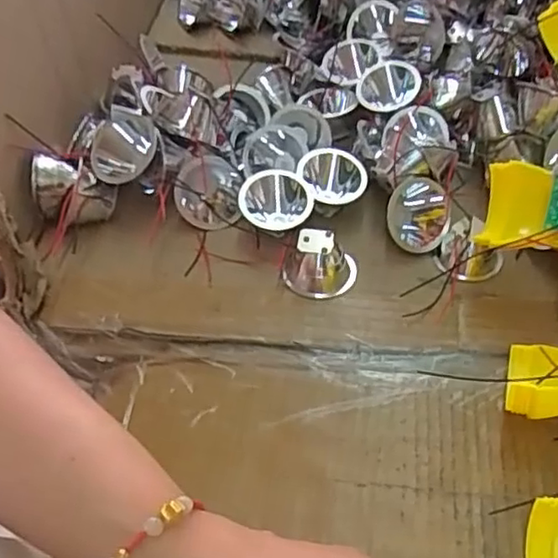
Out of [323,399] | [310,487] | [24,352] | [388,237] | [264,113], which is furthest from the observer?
[264,113]

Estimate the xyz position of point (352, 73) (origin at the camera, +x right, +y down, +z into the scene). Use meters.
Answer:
(0.055, -0.142, 0.478)

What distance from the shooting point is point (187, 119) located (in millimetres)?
401

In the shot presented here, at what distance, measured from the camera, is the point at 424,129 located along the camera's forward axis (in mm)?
428

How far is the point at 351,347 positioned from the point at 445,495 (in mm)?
97

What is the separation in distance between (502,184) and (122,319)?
0.22m

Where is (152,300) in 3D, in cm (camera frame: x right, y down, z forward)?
(-6.9, 1.5, 37.7)

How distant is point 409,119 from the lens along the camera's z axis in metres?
0.43

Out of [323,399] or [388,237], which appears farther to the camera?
[388,237]

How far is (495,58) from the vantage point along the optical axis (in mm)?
430

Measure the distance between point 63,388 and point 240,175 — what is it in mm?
205

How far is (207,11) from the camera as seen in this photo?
1.887 feet

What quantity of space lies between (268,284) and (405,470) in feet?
0.45

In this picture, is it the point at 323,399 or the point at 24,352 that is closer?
the point at 24,352

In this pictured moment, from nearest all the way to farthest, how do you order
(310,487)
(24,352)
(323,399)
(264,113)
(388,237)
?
1. (24,352)
2. (310,487)
3. (323,399)
4. (388,237)
5. (264,113)

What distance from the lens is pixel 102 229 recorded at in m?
0.41

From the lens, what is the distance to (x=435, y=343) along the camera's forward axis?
0.35 meters

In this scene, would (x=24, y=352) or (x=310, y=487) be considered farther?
(x=310, y=487)

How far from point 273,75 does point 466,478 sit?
0.996 feet

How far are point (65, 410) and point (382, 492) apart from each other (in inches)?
6.05

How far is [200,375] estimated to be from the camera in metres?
0.36

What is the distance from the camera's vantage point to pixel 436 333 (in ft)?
1.17

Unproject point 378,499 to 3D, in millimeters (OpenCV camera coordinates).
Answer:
(49, 107, 298)
